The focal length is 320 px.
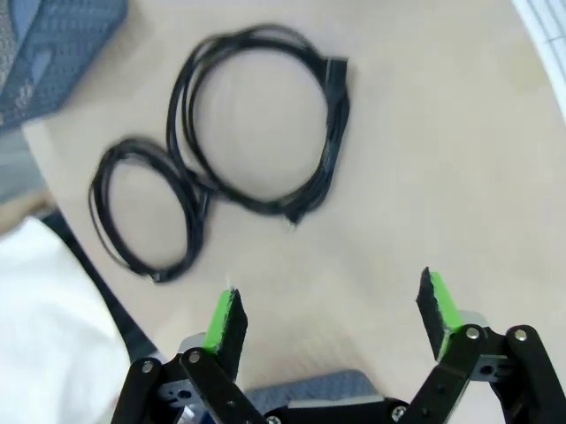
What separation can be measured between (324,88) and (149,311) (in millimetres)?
380

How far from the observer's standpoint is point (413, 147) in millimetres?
249

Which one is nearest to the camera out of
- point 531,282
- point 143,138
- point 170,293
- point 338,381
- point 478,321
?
point 478,321

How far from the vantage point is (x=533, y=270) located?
0.250 metres

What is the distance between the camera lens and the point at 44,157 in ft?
1.266

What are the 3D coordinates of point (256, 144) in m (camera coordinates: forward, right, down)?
(0.288, -0.025, -0.066)

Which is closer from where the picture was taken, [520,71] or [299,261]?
[520,71]

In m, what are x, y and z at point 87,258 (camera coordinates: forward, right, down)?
(0.456, -0.323, 0.068)

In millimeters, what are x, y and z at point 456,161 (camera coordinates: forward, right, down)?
(242, 146, -47)

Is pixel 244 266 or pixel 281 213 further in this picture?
pixel 244 266

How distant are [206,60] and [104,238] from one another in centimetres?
28.3

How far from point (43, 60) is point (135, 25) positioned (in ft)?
0.348

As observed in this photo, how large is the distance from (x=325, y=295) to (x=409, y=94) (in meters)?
0.212

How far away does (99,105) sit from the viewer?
0.323m

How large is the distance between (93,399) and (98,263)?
22.3cm

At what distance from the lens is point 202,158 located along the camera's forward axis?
30.3cm

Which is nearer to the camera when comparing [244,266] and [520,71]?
[520,71]

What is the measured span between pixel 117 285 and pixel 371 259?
0.363 metres

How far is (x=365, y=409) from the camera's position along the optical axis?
72 millimetres

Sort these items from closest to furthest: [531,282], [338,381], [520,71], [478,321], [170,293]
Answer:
[478,321] → [520,71] → [531,282] → [338,381] → [170,293]

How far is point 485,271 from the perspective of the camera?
26.6 cm

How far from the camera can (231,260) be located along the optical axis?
34.5 centimetres

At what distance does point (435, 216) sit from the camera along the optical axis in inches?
10.40
